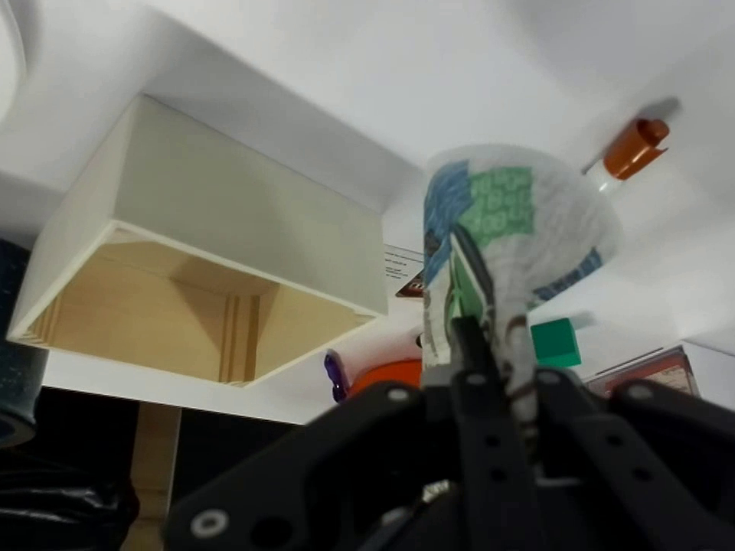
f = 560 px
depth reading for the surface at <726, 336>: 479 millimetres
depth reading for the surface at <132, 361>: 315 millimetres
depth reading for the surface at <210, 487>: 94 millimetres
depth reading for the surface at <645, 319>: 437 millimetres
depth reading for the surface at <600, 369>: 532 millimetres
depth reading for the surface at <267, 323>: 347 millimetres
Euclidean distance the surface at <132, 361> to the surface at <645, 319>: 371 millimetres
